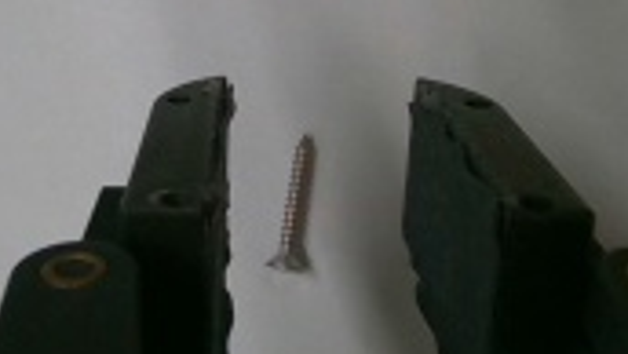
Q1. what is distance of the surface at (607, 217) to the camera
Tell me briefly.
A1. From the lens, the surface at (607, 217) is about 5.6 in away.

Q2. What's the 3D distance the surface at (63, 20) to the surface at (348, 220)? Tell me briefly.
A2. The estimated distance from the surface at (348, 220) to the surface at (63, 20) is 2.7 in.

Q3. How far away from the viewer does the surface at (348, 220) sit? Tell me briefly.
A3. The surface at (348, 220) has a depth from the camera of 5.8 in.

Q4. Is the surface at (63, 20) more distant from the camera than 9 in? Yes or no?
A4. no

